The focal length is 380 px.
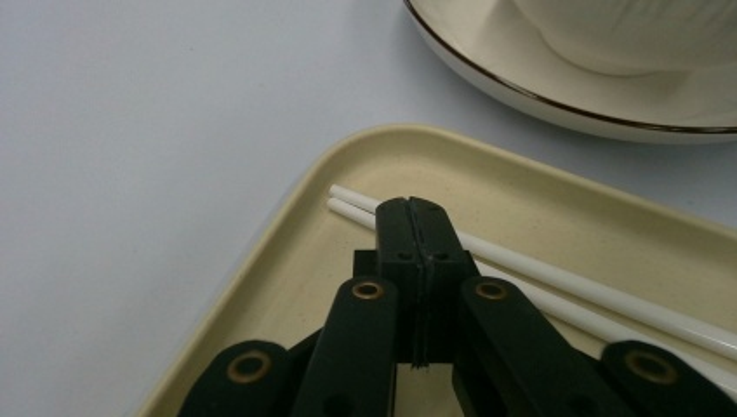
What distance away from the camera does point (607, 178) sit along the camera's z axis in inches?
4.94

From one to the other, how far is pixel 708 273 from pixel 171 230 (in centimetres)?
16.6

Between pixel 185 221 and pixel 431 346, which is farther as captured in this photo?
pixel 185 221

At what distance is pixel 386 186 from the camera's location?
0.419 ft

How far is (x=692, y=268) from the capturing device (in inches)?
4.26

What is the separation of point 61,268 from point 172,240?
0.123 feet

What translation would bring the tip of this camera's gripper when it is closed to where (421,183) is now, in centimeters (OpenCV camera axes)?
(0.8, -1.6, 1.4)

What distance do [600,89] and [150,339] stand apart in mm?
175

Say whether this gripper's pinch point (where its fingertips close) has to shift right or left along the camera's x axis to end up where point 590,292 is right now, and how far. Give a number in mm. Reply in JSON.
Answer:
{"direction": "right", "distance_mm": 54}

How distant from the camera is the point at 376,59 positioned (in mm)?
157

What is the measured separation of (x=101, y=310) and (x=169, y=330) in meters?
0.025

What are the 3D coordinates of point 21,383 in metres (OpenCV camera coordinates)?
(-0.100, 0.050, 0.108)

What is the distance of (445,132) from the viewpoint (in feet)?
0.405

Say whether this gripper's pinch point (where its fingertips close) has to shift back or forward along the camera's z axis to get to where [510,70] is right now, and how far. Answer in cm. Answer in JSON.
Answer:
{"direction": "forward", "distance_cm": 3.2}

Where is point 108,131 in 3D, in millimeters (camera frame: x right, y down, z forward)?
(-104, -31, 150)

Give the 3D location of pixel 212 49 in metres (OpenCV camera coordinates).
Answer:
(-0.070, -0.071, 0.168)

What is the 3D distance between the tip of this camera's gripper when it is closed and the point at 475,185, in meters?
0.032

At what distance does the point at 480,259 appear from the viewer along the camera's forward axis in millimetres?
116

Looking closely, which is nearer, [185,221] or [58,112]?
[185,221]

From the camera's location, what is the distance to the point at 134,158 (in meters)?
0.143

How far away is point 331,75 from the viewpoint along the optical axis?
155mm

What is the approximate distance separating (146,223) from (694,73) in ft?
0.659

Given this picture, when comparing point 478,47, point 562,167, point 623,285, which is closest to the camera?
point 623,285

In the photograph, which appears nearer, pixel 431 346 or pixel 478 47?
pixel 431 346

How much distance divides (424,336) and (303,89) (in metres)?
0.116

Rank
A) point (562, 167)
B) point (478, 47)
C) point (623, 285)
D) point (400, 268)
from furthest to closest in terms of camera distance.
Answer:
point (478, 47), point (562, 167), point (623, 285), point (400, 268)

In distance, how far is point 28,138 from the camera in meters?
0.151
